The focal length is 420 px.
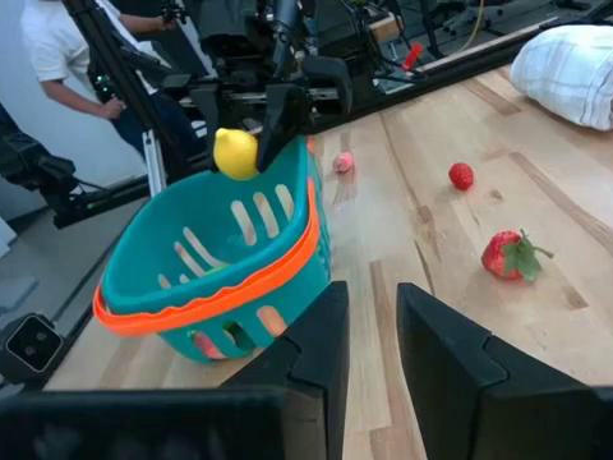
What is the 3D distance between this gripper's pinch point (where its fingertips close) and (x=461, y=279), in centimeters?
22.0

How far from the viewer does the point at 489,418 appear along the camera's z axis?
0.186 feet

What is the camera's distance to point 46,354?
0.42m

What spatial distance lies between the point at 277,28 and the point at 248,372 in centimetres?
33.8

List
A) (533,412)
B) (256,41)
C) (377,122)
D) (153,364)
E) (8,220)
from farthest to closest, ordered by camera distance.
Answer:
(8,220)
(377,122)
(153,364)
(256,41)
(533,412)

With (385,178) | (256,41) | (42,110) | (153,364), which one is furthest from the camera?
(42,110)

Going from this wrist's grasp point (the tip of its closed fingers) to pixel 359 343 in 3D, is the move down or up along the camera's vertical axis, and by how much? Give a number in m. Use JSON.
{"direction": "down", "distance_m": 0.062}

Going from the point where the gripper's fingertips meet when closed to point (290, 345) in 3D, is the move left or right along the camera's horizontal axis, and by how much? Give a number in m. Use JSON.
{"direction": "left", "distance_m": 0.023}

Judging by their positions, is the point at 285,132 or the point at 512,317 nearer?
the point at 512,317

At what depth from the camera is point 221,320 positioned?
28.5 cm

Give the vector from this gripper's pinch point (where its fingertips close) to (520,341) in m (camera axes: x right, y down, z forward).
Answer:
(0.110, 0.050, 0.134)

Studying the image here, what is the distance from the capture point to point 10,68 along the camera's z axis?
125.40 inches

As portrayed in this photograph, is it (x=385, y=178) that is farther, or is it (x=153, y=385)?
(x=385, y=178)

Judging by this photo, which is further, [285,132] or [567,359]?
[285,132]

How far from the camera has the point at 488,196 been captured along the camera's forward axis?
0.38 metres

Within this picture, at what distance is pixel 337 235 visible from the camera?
42.5cm

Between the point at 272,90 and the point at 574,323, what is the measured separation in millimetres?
274

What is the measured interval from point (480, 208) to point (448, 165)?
0.10 m

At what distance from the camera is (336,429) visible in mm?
70

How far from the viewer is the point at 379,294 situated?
0.33 meters

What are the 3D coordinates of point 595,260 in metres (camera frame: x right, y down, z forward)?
(0.198, 0.021, 0.267)

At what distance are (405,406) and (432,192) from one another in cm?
24.3

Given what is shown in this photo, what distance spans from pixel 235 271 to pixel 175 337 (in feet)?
0.26

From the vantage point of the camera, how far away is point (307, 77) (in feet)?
1.21

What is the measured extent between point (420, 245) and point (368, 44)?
1.390ft

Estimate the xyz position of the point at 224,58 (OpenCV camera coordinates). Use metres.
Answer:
(-0.068, -0.144, 0.355)

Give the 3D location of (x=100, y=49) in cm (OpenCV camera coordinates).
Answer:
(-32.3, -28.5, 68.0)
